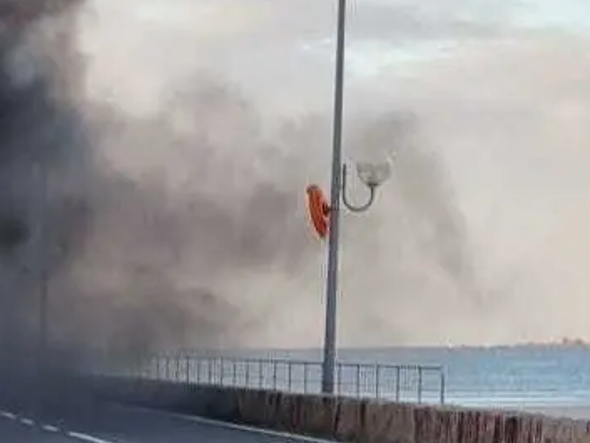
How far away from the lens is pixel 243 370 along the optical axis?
38958 millimetres

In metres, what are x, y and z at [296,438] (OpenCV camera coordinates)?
(0.03, 3.36, 26.40)

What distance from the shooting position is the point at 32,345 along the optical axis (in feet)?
154

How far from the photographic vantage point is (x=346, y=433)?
26.2 m

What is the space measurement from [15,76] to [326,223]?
19.4 feet

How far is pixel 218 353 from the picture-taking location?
43553mm

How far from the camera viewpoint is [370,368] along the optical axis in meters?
36.1

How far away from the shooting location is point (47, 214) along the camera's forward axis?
43452 millimetres

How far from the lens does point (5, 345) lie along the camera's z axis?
153 ft

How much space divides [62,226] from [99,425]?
1592 cm

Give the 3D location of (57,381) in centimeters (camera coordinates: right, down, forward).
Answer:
(-642, 434, 4601)

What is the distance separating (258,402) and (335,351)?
4308mm

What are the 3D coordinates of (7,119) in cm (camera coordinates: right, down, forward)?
(-496, -176, 2944)

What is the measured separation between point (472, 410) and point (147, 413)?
14.2 metres

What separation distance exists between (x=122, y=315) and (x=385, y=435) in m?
23.7

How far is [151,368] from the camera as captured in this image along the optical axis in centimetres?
4429

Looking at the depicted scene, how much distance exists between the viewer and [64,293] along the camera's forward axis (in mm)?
48091
